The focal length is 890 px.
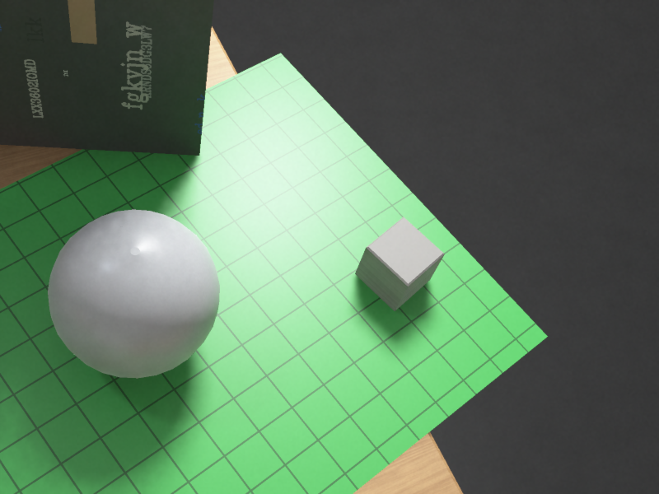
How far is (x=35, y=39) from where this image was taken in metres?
0.360

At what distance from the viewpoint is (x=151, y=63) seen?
14.83 inches

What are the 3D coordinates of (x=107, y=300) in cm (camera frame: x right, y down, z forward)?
(-8.0, 1.9, 32.1)

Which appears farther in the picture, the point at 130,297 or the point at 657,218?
the point at 657,218

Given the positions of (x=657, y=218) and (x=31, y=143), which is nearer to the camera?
(x=31, y=143)

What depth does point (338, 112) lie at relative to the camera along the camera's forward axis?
1.606 m

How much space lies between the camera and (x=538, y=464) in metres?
1.324

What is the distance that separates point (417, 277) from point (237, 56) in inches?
51.51

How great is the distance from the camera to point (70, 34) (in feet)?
1.179

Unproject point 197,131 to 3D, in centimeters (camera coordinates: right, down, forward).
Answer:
(-6.2, -5.4, 41.8)

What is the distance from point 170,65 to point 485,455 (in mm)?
1058

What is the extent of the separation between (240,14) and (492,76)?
49.7cm

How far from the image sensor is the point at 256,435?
1.207ft

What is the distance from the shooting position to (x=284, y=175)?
438mm

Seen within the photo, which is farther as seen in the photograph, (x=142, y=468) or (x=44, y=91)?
(x=44, y=91)

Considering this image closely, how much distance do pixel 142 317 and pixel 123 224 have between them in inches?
1.48

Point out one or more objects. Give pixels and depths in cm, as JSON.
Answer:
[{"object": "ball", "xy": [133, 294], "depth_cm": 32.2}]

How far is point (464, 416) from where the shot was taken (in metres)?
1.343
